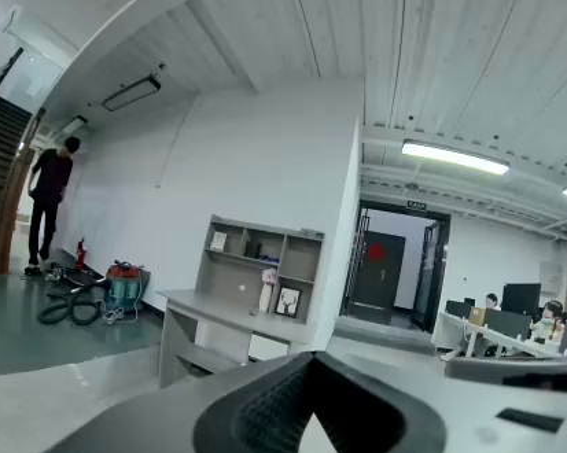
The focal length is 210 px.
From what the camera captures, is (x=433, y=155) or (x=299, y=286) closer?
(x=299, y=286)

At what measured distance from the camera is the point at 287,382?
0.073 m

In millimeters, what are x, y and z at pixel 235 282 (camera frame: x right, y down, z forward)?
(-377, 425, 1546)

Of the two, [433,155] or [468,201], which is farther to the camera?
[468,201]

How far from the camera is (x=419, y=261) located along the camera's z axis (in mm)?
3864

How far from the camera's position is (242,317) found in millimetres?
1104

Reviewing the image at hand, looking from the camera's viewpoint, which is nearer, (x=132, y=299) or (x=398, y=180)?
(x=132, y=299)

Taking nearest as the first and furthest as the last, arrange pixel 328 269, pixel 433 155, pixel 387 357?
pixel 328 269
pixel 433 155
pixel 387 357

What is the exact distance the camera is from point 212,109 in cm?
220.4

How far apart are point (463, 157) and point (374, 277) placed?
3.147m

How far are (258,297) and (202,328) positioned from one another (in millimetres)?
551

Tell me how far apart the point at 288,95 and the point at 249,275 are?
1.732 metres

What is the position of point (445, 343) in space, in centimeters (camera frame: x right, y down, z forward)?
(288.8, 205.8, 267.0)

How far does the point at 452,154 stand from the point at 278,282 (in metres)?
2.026

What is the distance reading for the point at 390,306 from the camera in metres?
3.836

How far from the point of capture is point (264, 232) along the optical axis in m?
1.511

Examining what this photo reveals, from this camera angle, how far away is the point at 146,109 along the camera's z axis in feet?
9.160

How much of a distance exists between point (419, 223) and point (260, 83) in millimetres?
4105

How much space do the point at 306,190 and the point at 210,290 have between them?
110.3cm

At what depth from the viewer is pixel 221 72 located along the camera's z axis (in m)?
2.035

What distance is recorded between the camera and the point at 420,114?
1851 mm

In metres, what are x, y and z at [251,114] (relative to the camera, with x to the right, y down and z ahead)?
(-0.325, -1.121, 1.968)

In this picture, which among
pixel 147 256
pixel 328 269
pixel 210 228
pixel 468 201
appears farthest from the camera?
pixel 468 201
